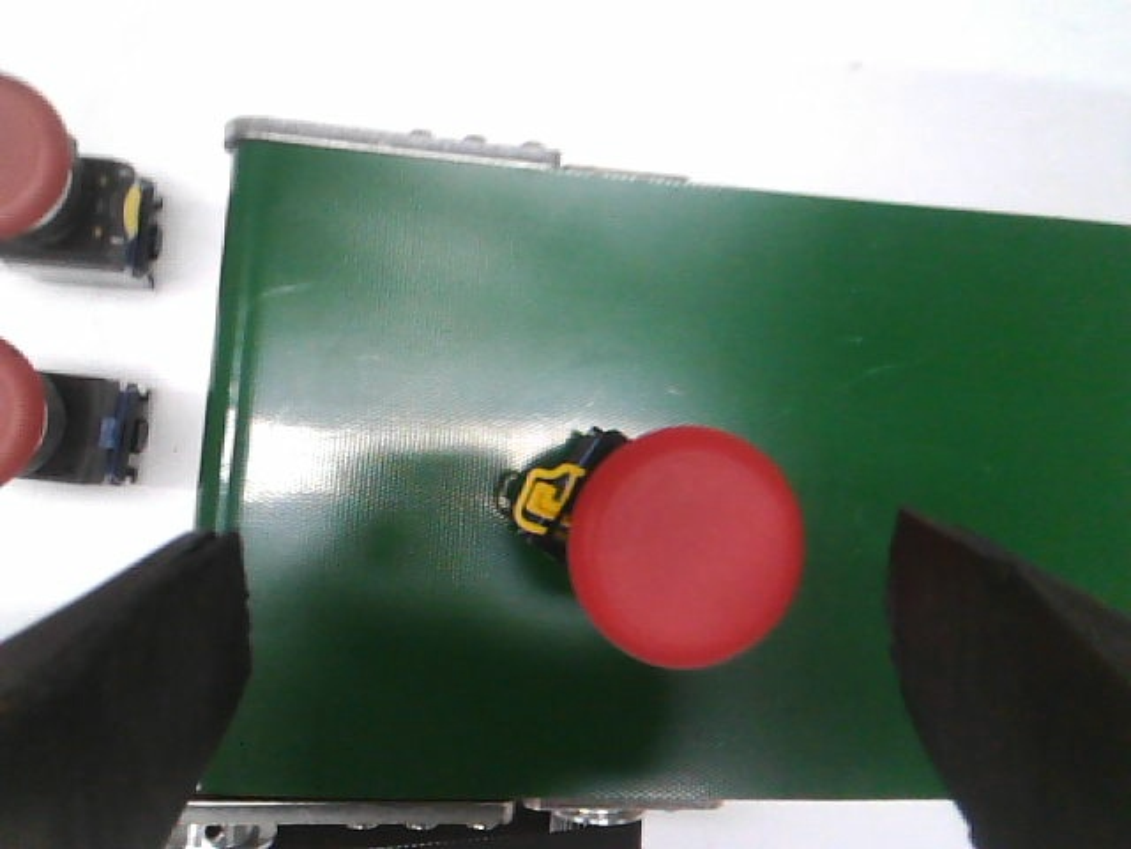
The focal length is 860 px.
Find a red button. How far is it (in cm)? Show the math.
Pixel: (684, 535)
Endpoints: (685, 427), (685, 667)
Size in pixels = 667 - 427 = 240 px
Physical size ≈ 4.0 cm
Depth = focal length × physical size / size in pixels = 860 × 4.0 / 240 = 14.3 cm
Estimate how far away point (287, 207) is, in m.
0.205
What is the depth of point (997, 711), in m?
0.080
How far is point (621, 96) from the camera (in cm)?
29.1
